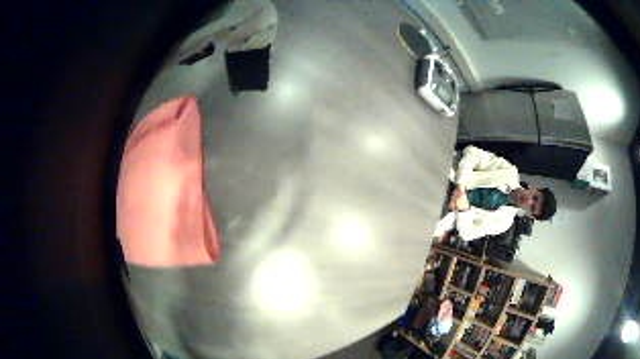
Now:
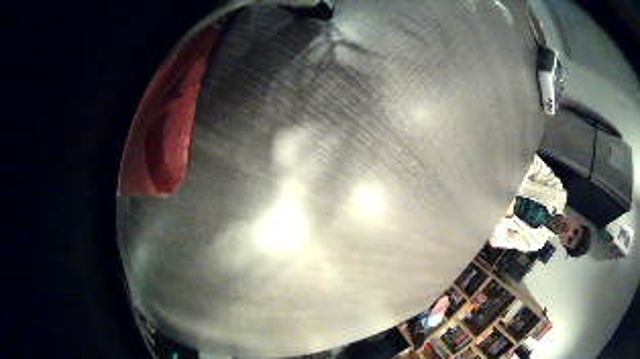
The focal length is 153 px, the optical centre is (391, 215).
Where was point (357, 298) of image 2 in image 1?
[315, 303]
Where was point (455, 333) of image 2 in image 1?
[473, 331]
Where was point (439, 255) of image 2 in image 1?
[369, 264]
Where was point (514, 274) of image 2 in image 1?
[502, 256]
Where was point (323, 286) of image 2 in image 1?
[287, 294]
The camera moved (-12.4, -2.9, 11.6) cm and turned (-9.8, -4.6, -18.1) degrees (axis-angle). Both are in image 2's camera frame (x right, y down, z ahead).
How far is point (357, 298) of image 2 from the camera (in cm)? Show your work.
Match in image 1: (315, 303)
Lens distortion: too large to triangulate
Estimated depth ≈ 17.3 cm
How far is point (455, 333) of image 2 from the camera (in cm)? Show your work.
Match in image 1: (473, 331)
Lens distortion: too large to triangulate
Estimated depth ≈ 153.2 cm
